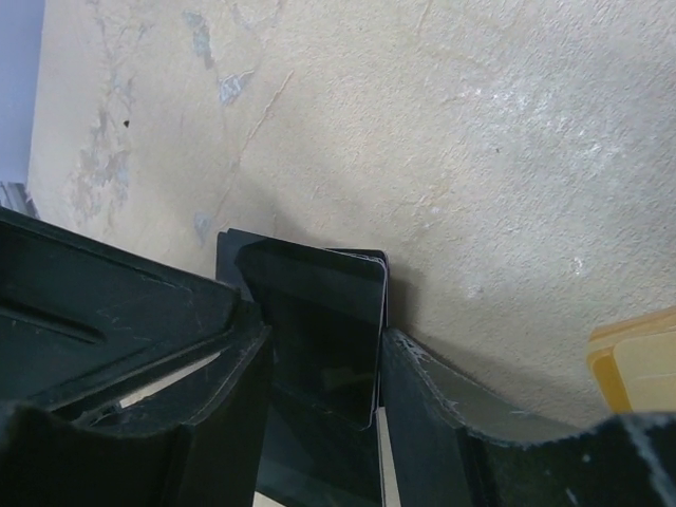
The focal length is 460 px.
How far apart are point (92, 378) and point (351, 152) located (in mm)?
106

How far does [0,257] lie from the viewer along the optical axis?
0.119 m

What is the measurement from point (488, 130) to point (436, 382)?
7.1cm

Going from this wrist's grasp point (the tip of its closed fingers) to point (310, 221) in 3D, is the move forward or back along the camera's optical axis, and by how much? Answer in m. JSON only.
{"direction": "forward", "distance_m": 0.030}

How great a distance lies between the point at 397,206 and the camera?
14.8 centimetres

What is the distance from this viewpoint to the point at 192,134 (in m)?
0.236

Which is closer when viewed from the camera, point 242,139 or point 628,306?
point 628,306

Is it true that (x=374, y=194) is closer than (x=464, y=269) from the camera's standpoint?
No

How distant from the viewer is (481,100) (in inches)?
4.99

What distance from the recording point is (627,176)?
0.339ft

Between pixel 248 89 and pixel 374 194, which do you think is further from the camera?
pixel 248 89

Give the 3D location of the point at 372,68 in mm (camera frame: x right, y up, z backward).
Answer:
(11, 61, -152)

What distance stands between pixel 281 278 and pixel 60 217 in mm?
340

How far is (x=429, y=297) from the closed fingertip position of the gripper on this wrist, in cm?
3.6

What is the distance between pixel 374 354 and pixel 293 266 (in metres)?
0.043

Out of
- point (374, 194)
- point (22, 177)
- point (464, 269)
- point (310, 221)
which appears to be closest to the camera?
point (464, 269)

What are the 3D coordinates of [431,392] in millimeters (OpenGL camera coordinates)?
(18, -28, -91)

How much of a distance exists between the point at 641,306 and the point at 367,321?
76mm

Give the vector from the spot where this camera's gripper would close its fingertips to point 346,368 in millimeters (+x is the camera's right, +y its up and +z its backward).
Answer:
(7, -11, -10)

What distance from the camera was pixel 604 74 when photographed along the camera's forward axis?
10.5cm

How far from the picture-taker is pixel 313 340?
16.5cm

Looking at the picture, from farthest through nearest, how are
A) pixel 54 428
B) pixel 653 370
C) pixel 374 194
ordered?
pixel 374 194, pixel 653 370, pixel 54 428

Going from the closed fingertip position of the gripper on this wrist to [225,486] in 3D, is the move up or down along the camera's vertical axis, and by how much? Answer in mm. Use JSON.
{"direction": "down", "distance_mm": 22}

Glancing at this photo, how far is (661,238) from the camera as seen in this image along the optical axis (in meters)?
0.099

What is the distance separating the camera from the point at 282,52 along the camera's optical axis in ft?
0.603

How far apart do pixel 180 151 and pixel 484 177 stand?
6.97 inches

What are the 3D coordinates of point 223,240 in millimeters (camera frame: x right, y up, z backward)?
(-49, 6, -195)
